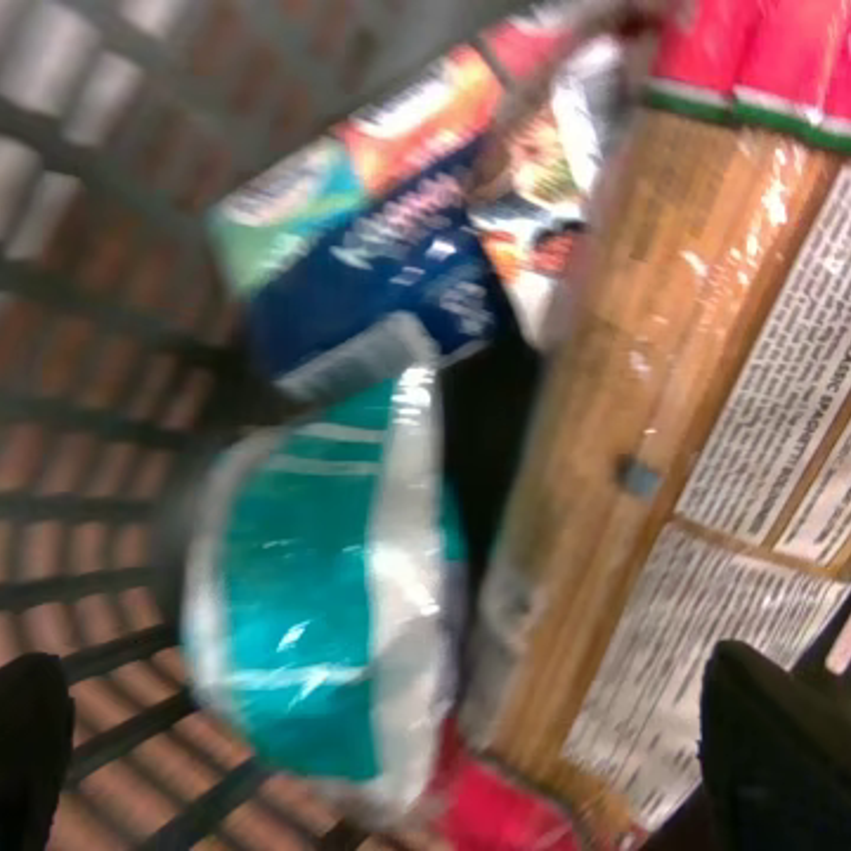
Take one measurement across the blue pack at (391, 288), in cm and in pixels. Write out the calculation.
Actual span ~ 4.9 cm
Opposite edges: (349, 222), (437, 360)
Span in pixels = sqrt((437 - 349)**2 + (360 - 222)**2) = 164 px
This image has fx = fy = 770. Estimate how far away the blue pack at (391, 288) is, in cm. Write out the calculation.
Depth = focal length * actual span / span in pixels = 770 * 4.9 / 164 = 23.0 cm
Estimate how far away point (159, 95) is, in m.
0.230
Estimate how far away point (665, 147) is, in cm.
14.2
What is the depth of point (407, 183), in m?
0.226
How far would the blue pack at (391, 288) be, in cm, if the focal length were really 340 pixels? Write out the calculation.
Depth = focal length * actual span / span in pixels = 340 * 4.9 / 164 = 10.2 cm
